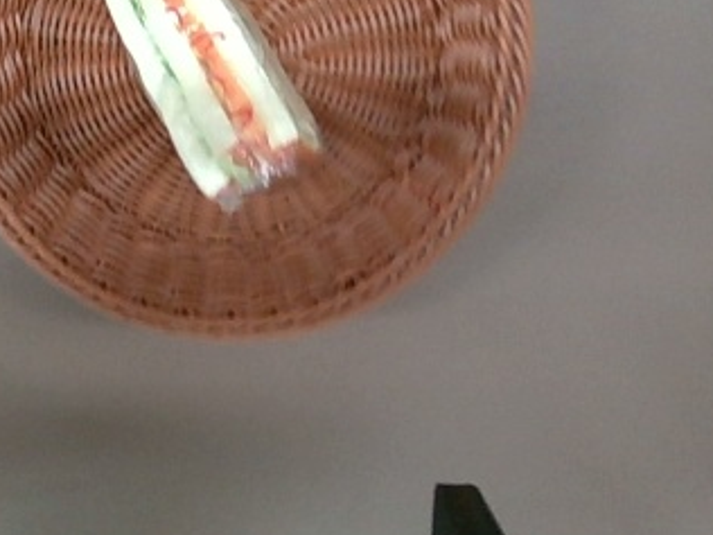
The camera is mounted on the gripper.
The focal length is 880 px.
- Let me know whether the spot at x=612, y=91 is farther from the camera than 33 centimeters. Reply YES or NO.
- YES
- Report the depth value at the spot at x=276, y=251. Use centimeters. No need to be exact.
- around 49 centimeters
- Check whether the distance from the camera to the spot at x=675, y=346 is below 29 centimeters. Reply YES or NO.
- NO
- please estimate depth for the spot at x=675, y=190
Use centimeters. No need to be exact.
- around 52 centimeters
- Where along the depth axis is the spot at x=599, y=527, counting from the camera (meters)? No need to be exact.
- around 0.60 meters
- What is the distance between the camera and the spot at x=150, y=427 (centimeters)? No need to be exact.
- around 55 centimeters
